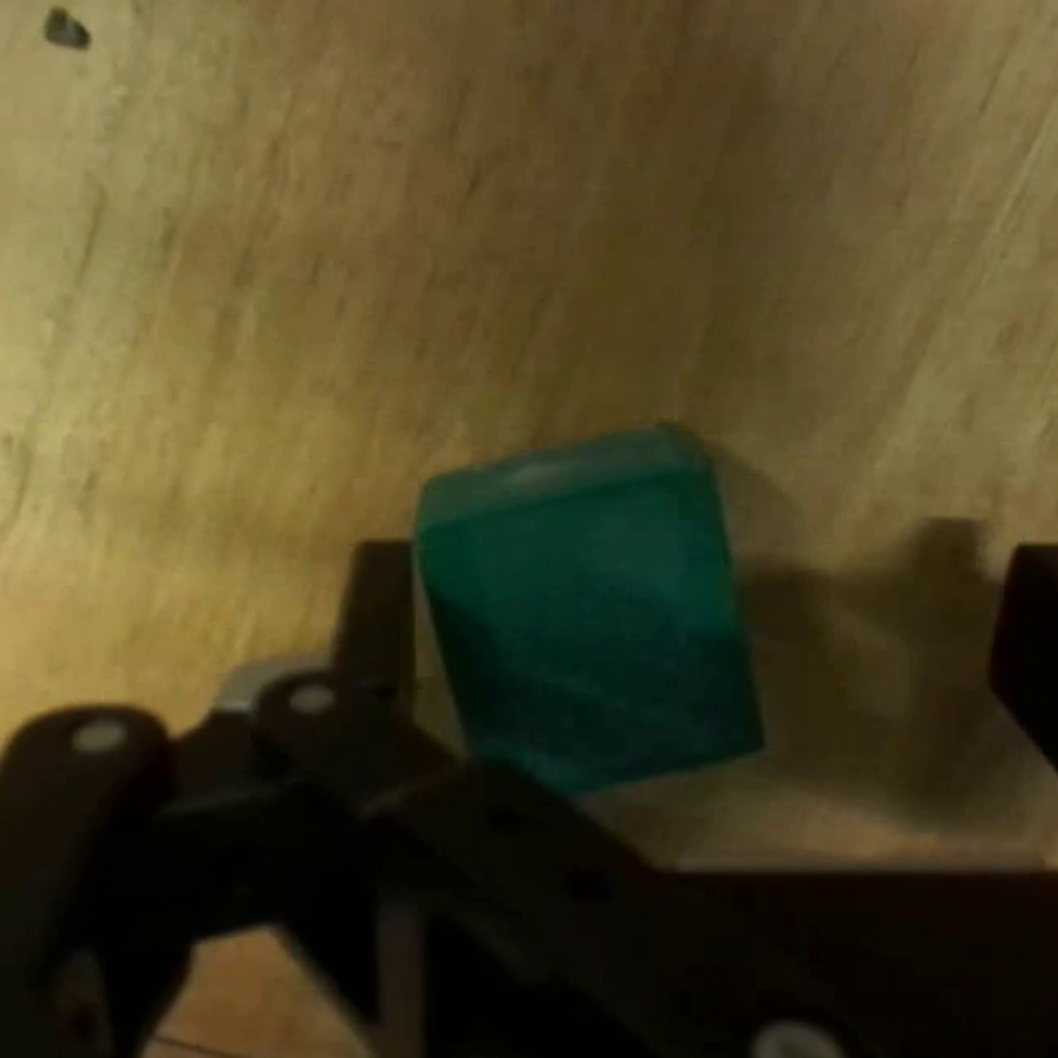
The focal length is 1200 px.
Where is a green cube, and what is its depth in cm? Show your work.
Location: (587, 615)
Edge pixels: (440, 650), (739, 583)
Size in the image = sqrt((739 - 440)^2 + (650 - 583)^2) = 306 px
Actual size: about 3.8 cm
Distance from the camera = focal length * actual size / size in the image = 1200 * 3.8 / 306 = 14.9 cm
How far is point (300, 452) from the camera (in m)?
0.173
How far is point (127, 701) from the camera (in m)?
0.181
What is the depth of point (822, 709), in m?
0.182
